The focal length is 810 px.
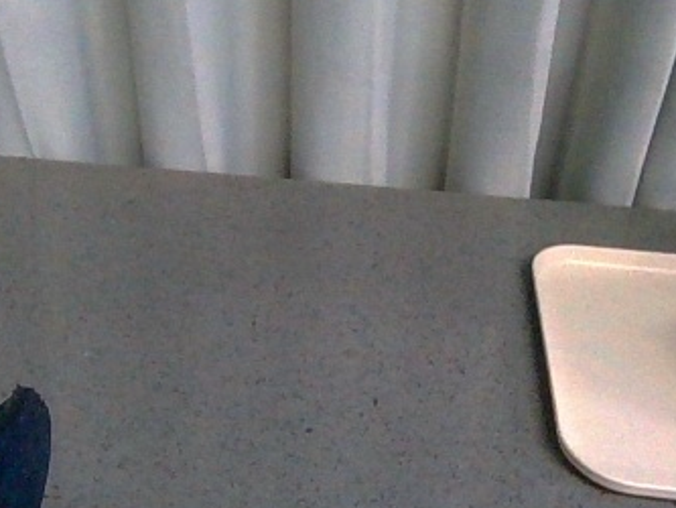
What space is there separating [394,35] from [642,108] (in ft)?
0.64

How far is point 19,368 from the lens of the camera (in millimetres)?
467

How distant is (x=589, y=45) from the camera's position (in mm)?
626

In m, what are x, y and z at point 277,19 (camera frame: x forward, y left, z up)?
(0.633, 0.048, 0.184)

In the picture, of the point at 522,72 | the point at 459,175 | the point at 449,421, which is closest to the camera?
the point at 449,421

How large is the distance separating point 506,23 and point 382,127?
0.13 m

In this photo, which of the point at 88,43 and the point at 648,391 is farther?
the point at 88,43

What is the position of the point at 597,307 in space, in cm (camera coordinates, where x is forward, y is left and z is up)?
(55.1, -17.3, -3.6)

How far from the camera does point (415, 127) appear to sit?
0.68 m

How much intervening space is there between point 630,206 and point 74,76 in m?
0.48

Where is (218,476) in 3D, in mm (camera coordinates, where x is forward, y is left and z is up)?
(403, 60, -111)

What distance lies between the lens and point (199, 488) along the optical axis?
39.5 centimetres

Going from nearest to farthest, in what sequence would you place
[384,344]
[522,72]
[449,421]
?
1. [449,421]
2. [384,344]
3. [522,72]

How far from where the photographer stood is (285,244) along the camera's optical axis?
0.61m

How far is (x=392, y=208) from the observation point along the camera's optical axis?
670 millimetres

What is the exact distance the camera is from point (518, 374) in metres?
0.49

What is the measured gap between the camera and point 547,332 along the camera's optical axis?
516 mm

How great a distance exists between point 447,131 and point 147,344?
322mm

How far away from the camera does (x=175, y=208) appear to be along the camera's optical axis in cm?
65.1

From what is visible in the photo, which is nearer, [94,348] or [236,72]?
[94,348]

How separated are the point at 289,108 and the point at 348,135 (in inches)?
2.20

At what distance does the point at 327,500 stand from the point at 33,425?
31.8 cm
